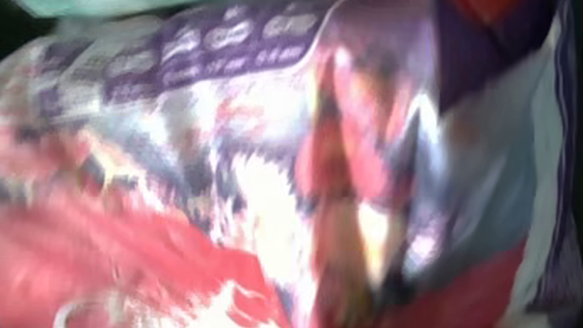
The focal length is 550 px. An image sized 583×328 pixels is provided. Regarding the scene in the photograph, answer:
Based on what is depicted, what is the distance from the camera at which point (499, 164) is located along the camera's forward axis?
0.077m

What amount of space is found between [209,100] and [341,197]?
0.078 ft

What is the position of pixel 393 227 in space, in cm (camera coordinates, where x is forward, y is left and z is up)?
(7.4, -1.4, -0.9)

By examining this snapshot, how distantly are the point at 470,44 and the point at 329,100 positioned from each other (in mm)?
20

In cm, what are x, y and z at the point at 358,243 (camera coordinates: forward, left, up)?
(7.6, -0.9, -1.1)

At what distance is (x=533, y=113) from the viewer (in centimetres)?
7.9

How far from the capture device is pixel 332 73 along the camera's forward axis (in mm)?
73

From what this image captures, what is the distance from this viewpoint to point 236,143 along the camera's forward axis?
0.079m

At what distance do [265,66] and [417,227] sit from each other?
3.1 cm

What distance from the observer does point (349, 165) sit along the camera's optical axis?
7.4 centimetres

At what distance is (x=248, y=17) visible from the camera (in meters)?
0.081

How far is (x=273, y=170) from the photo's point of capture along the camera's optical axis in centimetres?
7.6

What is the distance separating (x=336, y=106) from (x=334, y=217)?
15 millimetres

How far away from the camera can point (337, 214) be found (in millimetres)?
75

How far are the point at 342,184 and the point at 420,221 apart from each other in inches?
0.47

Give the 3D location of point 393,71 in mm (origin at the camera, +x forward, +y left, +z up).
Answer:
(71, -13, 12)

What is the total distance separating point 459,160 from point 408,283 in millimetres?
19

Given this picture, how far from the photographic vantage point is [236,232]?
0.268 feet
